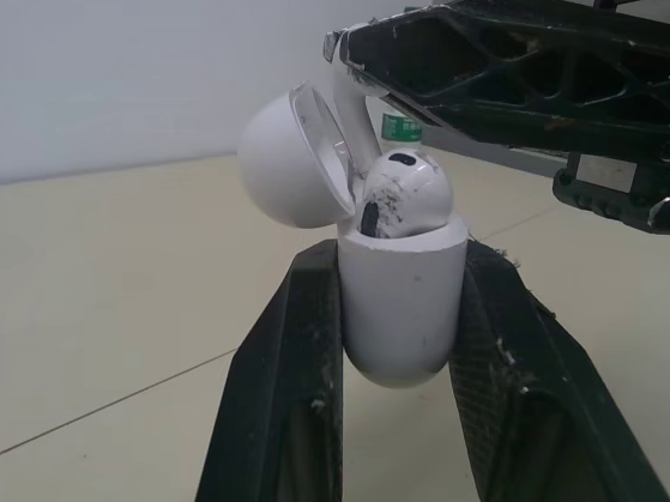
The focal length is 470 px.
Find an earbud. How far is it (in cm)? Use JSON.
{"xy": [406, 189], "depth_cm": 7.0}
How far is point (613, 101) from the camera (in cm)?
8.2
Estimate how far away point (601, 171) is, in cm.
10.6
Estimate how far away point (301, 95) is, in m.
0.074
